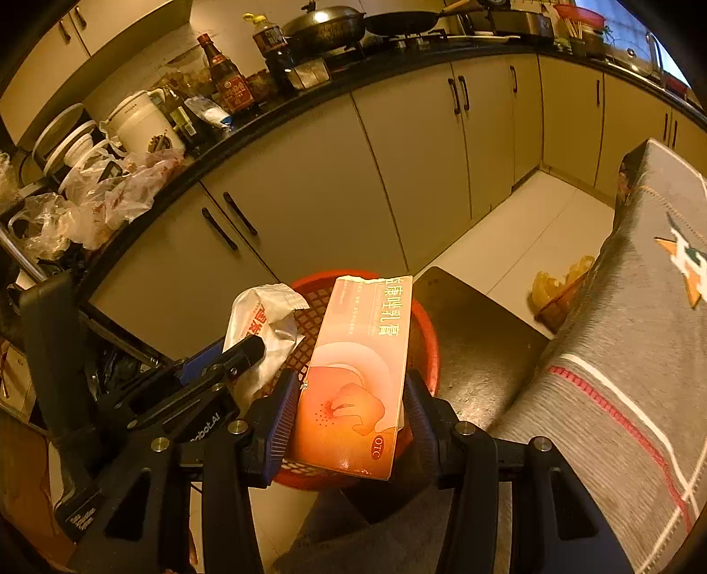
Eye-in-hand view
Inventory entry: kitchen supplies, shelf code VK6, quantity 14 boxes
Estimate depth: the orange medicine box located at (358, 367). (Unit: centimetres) 11.9 centimeters.
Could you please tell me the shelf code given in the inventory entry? Shelf code VK6
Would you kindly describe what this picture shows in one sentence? A black gripper is positioned around an orange box with a flower design, above a red basket in a kitchen with beige cabinets and a dark countertop.
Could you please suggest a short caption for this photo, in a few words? Gripper with a box in a kitchen
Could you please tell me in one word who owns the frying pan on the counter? Unknown
